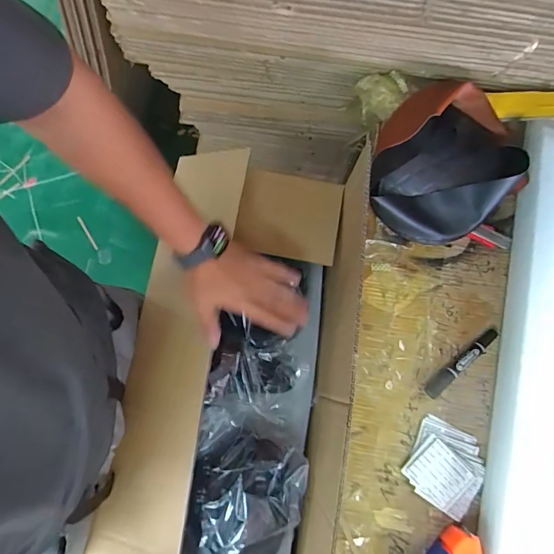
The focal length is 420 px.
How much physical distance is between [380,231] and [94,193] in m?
1.22

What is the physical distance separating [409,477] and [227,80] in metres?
0.77

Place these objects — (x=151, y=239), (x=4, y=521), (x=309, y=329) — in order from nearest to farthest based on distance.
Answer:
(x=4, y=521) → (x=309, y=329) → (x=151, y=239)

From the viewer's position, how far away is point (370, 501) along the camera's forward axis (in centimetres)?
58.6

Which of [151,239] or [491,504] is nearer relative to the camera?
[491,504]

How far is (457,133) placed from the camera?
65.3 cm

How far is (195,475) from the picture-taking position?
0.60 metres

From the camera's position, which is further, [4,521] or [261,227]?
[261,227]

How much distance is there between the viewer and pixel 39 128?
0.38 m

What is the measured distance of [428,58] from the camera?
0.64 meters

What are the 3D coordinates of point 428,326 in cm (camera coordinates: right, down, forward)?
(23.3, 7.5, 64.0)

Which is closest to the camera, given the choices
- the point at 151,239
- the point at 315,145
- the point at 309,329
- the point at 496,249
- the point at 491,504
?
the point at 491,504

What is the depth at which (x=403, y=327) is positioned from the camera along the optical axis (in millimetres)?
640

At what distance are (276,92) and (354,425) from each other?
637mm

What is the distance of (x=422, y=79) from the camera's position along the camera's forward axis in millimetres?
680

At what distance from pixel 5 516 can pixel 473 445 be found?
56.6 centimetres

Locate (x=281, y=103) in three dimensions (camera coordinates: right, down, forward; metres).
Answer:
(0.010, -0.360, 0.867)

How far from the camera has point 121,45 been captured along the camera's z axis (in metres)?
0.77

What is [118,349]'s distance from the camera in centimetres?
55.2

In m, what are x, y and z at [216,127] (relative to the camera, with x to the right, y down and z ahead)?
(-0.145, -0.356, 0.993)

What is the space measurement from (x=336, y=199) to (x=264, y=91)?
13.04 inches

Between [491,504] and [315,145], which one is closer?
[491,504]

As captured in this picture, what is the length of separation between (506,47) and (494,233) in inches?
10.32
